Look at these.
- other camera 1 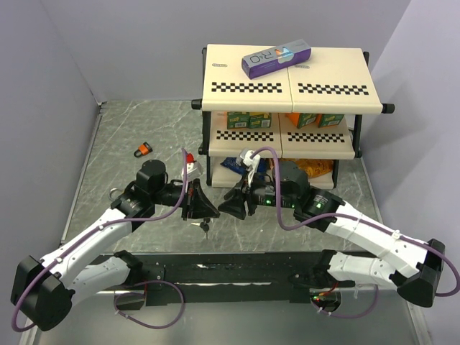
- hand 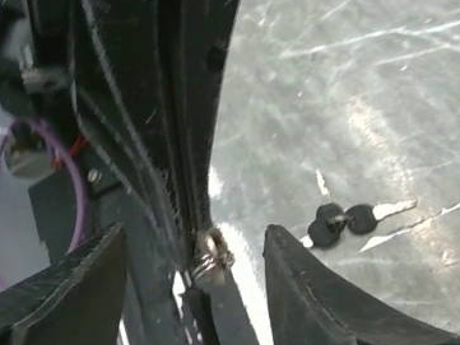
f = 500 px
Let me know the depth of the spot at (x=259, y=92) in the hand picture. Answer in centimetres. Approximately 46.8 cm.
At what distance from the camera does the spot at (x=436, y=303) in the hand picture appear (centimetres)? Estimated at 35.9 cm.
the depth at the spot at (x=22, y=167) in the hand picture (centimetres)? 51.5 cm or so.
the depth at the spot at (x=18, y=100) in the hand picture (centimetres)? Looks like 41.2 cm.
